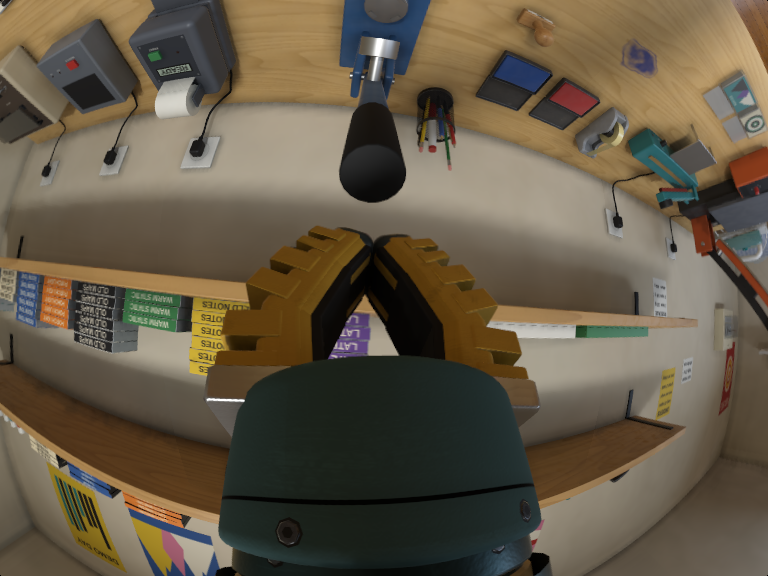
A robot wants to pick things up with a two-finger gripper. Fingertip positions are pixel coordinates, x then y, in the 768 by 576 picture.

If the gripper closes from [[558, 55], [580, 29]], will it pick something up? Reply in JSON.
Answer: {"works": false, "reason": "misses"}

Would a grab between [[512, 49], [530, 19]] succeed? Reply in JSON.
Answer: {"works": false, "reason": "slips"}

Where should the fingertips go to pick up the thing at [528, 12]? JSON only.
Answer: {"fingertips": [[530, 44], [552, 17]]}

